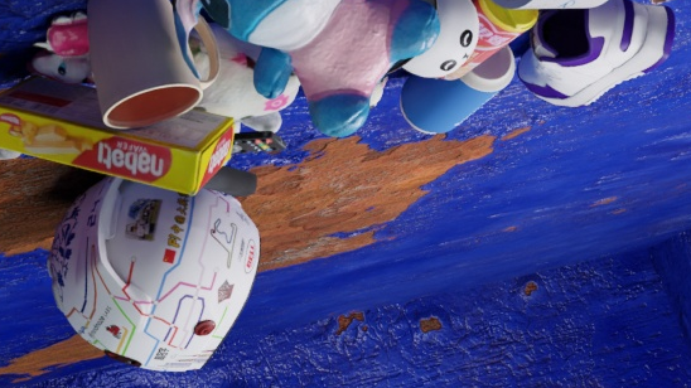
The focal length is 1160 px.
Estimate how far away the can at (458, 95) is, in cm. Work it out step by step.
Edges: (400, 108), (516, 68)
Actual size ≈ 13.6 cm
Size in pixels = √((516 - 400)² + (108 - 68)²) = 123 px
Distance from the camera = focal length × actual size / size in pixels = 1160 × 13.6 / 123 = 128.3 cm
